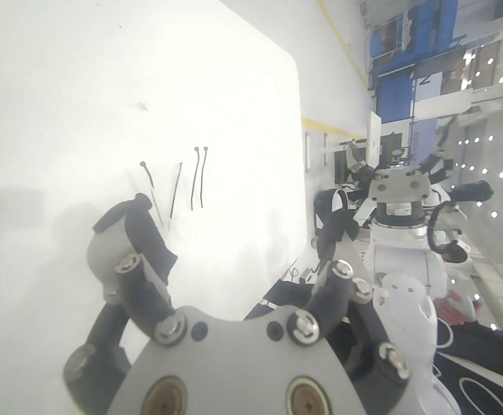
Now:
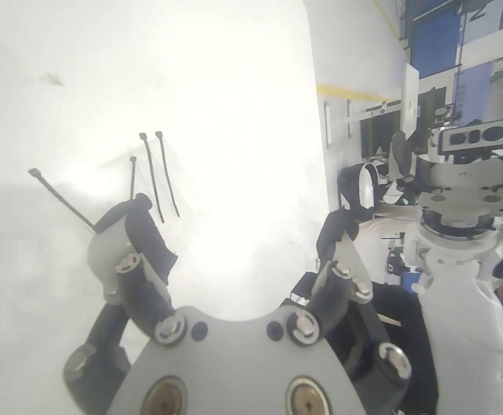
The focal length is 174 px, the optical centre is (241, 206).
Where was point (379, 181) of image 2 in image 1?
[349, 206]
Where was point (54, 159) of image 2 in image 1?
[136, 158]
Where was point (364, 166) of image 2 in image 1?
[337, 191]
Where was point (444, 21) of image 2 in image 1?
[400, 81]
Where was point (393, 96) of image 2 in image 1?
[361, 135]
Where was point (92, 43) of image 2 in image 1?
[167, 85]
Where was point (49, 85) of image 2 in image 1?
[140, 110]
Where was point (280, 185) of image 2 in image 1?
[272, 196]
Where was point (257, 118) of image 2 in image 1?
[260, 143]
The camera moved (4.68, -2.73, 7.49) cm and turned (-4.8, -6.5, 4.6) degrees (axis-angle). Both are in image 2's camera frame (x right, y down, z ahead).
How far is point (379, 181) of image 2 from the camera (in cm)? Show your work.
Match in image 1: (349, 206)
Lens distortion: small
Corrected for the turn = (349, 206) rotated by (4.8, 6.5, -4.6) degrees = (378, 180)
Disparity in x = 378 − 379 = -1 px, too small to triangulate
Depth ≈ 220.2 cm
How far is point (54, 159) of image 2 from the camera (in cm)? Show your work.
Match in image 1: (136, 158)
Lens distortion: small
Corrected for the turn = (136, 158) rotated by (4.8, 6.5, -4.6) degrees = (155, 153)
Disparity in x = 155 − 54 = 101 px
Pixels from centre = 155 − 241 = -86 px
Depth = (focal length × move right − pixels from centre × move ahead) ÷ disparity = (174 × 4.68 − (-86) × 7.49) ÷ 101 = (814.32 − (-644.14)) ÷ 101 = 1458.46 ÷ 101 = 14.4 cm
